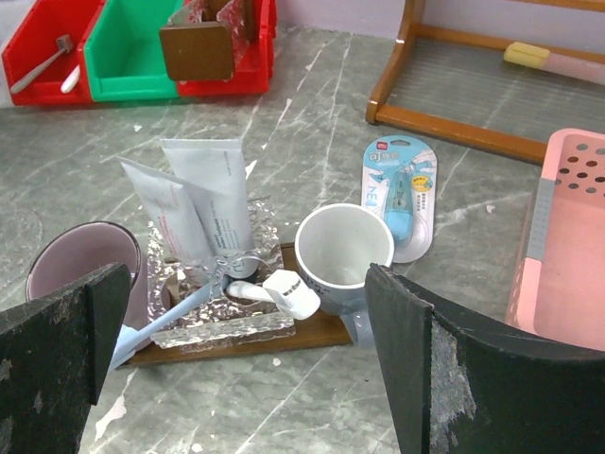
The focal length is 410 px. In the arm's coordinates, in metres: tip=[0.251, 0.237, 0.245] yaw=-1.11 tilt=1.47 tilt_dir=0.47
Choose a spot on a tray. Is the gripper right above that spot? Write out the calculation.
Tray: pixel (583, 284)
Spot straight below the gripper: (292, 405)
Error right in the image ≈ 0.264 m
Error up in the image ≈ 0.094 m
Image right, in the arm's axes = (cos(yaw), sin(yaw)) = (cos(-1.11), sin(-1.11)) = (0.445, -0.896)
Image up, in the arm's axes = (-sin(yaw), cos(yaw)) = (0.896, 0.445)
Move = error right * image right + error up * image up = 0.264 * (0.445, -0.896) + 0.094 * (0.896, 0.445) = (0.202, -0.195) m
Goal = tip + move = (0.251, 0.237) + (0.202, -0.195) = (0.453, 0.042) m
Length of the move = sqrt(0.202^2 + (-0.195)^2) = 0.281 m
Lined up (within 0.02 m)? 0.281 >= 0.02, so no
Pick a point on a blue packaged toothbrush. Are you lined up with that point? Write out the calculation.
Blue packaged toothbrush: pixel (400, 163)
Spot straight below the gripper: (292, 405)
Error right in the image ≈ 0.132 m
Error up in the image ≈ 0.250 m
Image right, in the arm's axes = (cos(yaw), sin(yaw)) = (cos(-1.11), sin(-1.11)) = (0.445, -0.896)
Image up, in the arm's axes = (-sin(yaw), cos(yaw)) = (0.896, 0.445)
Move = error right * image right + error up * image up = 0.132 * (0.445, -0.896) + 0.250 * (0.896, 0.445) = (0.283, -0.007) m
Goal = tip + move = (0.251, 0.237) + (0.283, -0.007) = (0.534, 0.230) m
Length of the move = sqrt(0.283^2 + (-0.007)^2) = 0.283 m
Lined up (within 0.02 m)? 0.283 >= 0.02, so no
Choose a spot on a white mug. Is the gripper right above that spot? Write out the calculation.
White mug: pixel (344, 238)
Spot straight below the gripper: (292, 405)
Error right in the image ≈ 0.052 m
Error up in the image ≈ 0.106 m
Image right, in the arm's axes = (cos(yaw), sin(yaw)) = (cos(-1.11), sin(-1.11)) = (0.445, -0.896)
Image up, in the arm's axes = (-sin(yaw), cos(yaw)) = (0.896, 0.445)
Move = error right * image right + error up * image up = 0.052 * (0.445, -0.896) + 0.106 * (0.896, 0.445) = (0.118, 0.001) m
Goal = tip + move = (0.251, 0.237) + (0.118, 0.001) = (0.369, 0.238) m
Length of the move = sqrt(0.118^2 + 0.001^2) = 0.118 m
Lined up (within 0.02 m)? 0.118 >= 0.02, so no
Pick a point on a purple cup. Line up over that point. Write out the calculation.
Purple cup: pixel (96, 245)
Spot straight below the gripper: (292, 405)
Error right in the image ≈ -0.154 m
Error up in the image ≈ 0.111 m
Image right, in the arm's axes = (cos(yaw), sin(yaw)) = (cos(-1.11), sin(-1.11)) = (0.445, -0.896)
Image up, in the arm's axes = (-sin(yaw), cos(yaw)) = (0.896, 0.445)
Move = error right * image right + error up * image up = -0.154 * (0.445, -0.896) + 0.111 * (0.896, 0.445) = (0.031, 0.187) m
Goal = tip + move = (0.251, 0.237) + (0.031, 0.187) = (0.282, 0.424) m
Length of the move = sqrt(0.031^2 + 0.187^2) = 0.190 m
Already lined up (within 0.02 m)? 0.190 >= 0.02, so no
